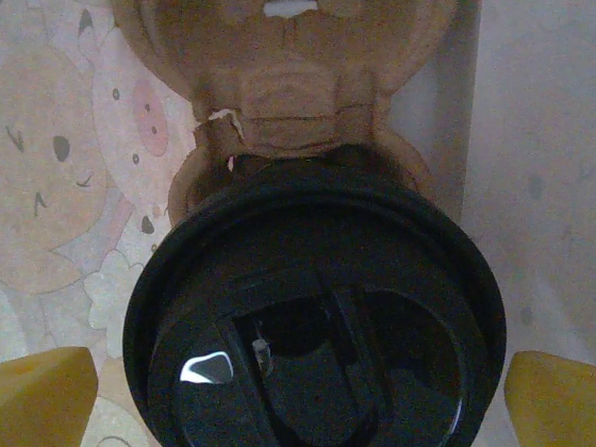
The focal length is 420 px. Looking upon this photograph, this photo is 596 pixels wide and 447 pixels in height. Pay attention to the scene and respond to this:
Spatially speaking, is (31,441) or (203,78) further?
(203,78)

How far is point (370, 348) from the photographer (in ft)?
0.254

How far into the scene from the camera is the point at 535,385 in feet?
0.275

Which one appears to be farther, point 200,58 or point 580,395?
point 200,58

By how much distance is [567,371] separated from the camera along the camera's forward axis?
0.079m

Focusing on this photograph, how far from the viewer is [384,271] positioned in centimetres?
7.5

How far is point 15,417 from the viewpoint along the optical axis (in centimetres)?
6.9

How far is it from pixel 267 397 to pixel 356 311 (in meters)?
0.025

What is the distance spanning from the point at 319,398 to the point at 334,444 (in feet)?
0.039

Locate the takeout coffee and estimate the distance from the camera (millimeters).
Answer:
[313,327], 78 millimeters

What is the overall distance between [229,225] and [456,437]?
0.064 m

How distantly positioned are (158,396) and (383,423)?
4.5 centimetres

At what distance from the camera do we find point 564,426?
0.249ft

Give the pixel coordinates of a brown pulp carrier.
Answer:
(287, 50)

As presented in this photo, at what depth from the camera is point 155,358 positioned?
79 millimetres

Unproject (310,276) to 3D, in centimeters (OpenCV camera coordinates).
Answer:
(0.2, 0.9, 7.3)

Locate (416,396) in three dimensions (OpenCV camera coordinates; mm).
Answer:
(24, 34, 83)

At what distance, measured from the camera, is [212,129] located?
0.112 meters
